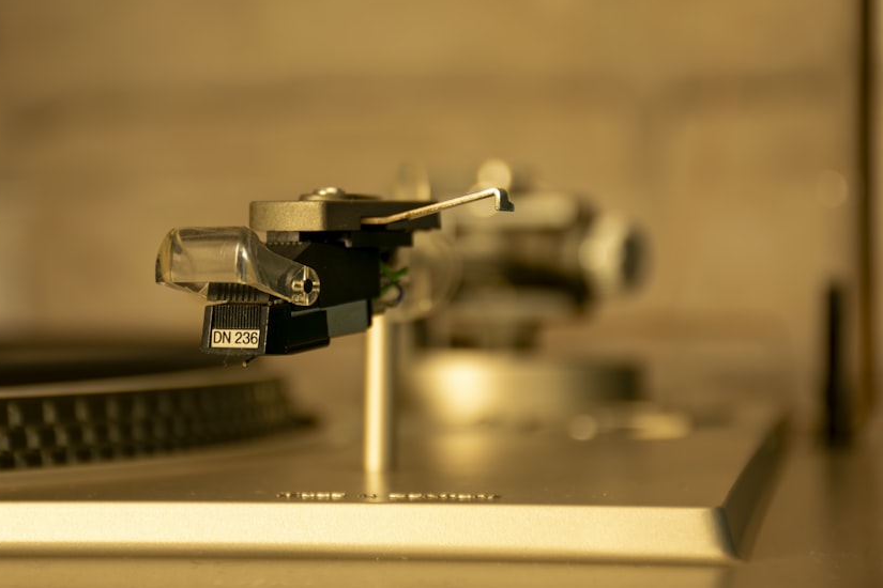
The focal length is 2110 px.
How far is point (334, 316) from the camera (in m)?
0.38
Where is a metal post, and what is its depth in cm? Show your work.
Pixel: (379, 398)
Edges: (378, 472), (380, 313)
Span in pixels = √((380 − 378)² + (472 − 313)²) = 159 px
Real span ≈ 3.1 cm
Distance = focal length × real span / span in pixels = 2110 × 3.1 / 159 = 41.1 cm
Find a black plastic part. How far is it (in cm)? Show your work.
Pixel: (262, 329)
Edges: (203, 330), (329, 329)
Span in pixels = √((329 − 203)² + (330 − 329)²) = 126 px
Real span ≈ 2.1 cm
Distance = focal length × real span / span in pixels = 2110 × 2.1 / 126 = 35.2 cm
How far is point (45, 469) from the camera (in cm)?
41.3
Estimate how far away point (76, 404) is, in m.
0.43
